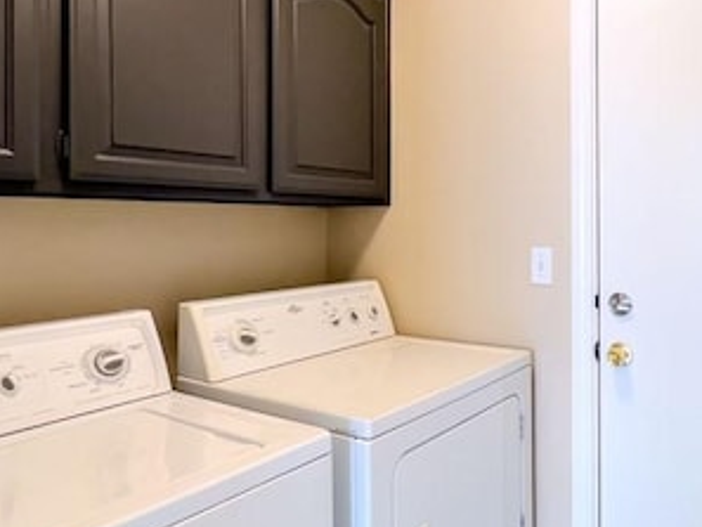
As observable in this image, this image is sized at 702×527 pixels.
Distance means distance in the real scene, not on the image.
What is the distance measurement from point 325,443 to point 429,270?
985 mm

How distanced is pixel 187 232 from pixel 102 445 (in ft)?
2.80

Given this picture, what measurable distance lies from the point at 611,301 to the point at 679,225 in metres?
0.30

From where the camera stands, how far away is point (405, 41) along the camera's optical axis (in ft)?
6.91

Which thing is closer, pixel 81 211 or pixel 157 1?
pixel 157 1

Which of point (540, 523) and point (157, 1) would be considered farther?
point (540, 523)

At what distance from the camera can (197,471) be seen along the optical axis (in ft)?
3.68

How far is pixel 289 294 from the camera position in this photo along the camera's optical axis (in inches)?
76.9

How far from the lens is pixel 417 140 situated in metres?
2.11

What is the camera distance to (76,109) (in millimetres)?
1354

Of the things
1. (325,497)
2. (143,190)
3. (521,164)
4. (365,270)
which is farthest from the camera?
(365,270)

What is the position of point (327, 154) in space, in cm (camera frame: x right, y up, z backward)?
(-5, 35, -194)

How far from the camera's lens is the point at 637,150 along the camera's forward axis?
1.60 metres

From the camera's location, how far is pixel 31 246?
1.69 meters

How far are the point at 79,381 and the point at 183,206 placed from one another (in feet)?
2.25

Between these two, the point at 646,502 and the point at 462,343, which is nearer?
the point at 646,502

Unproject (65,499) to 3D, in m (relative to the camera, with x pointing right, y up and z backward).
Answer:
(-0.43, -0.36, -1.07)

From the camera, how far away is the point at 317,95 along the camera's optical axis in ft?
6.19

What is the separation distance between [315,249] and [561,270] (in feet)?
3.31

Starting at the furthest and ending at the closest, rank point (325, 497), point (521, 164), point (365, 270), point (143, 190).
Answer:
point (365, 270) → point (521, 164) → point (143, 190) → point (325, 497)

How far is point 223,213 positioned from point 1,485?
1127 millimetres

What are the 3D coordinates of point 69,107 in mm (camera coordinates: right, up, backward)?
(-564, 333, -1348)

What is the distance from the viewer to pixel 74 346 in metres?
1.51
